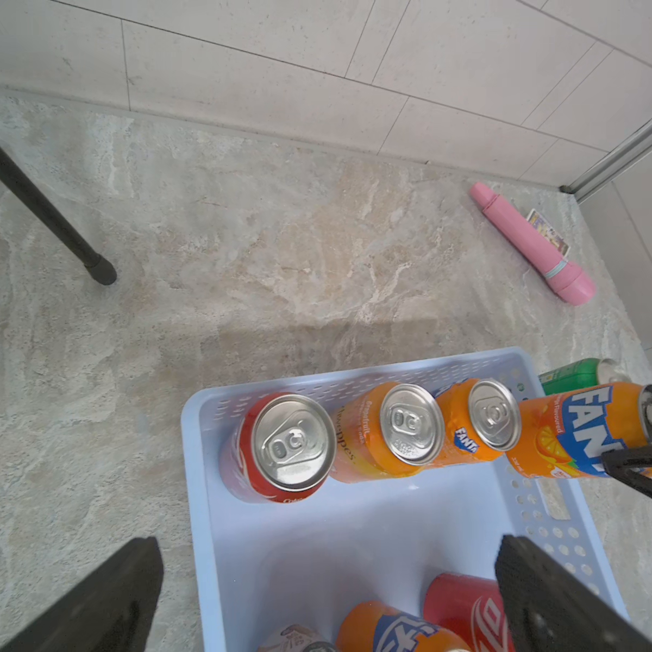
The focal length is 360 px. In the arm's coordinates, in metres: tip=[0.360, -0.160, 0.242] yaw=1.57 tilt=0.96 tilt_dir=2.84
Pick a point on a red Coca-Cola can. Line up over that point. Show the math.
Red Coca-Cola can: pixel (279, 453)
Spot straight below the gripper: (218, 532)
Offset right in the picture ≈ 0.014 m
Offset up in the picture ≈ 0.039 m
Picture right, in the arm's axes = (cos(yaw), sin(yaw)) = (cos(1.57), sin(1.57)) = (0.001, 1.000)
Picture up, in the arm's axes = (-sin(yaw), cos(yaw)) = (-1.000, 0.001)
Move = offset right * picture right + offset up * picture up = 0.014 * (0.001, 1.000) + 0.039 * (-1.000, 0.001) = (-0.039, 0.014) m
Target = tip + move = (0.360, -0.160) + (-0.039, 0.014) = (0.321, -0.146) m
Distance to move = sqrt((-0.039)^2 + 0.014^2) = 0.041 m
Lined up before the move (within 0.02 m)? 0.041 >= 0.02, so no
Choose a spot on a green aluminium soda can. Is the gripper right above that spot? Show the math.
Green aluminium soda can: pixel (590, 372)
Spot straight below the gripper: (218, 532)
Offset right in the picture ≈ 0.321 m
Offset up in the picture ≈ 0.129 m
Picture right, in the arm's axes = (cos(yaw), sin(yaw)) = (cos(1.57), sin(1.57)) = (0.001, 1.000)
Picture up, in the arm's axes = (-sin(yaw), cos(yaw)) = (-1.000, 0.001)
Move = offset right * picture right + offset up * picture up = 0.321 * (0.001, 1.000) + 0.129 * (-1.000, 0.001) = (-0.129, 0.321) m
Target = tip + move = (0.360, -0.160) + (-0.129, 0.321) = (0.231, 0.161) m
Distance to move = sqrt((-0.129)^2 + 0.321^2) = 0.346 m
Lined up (within 0.02 m)? 0.346 >= 0.02, so no
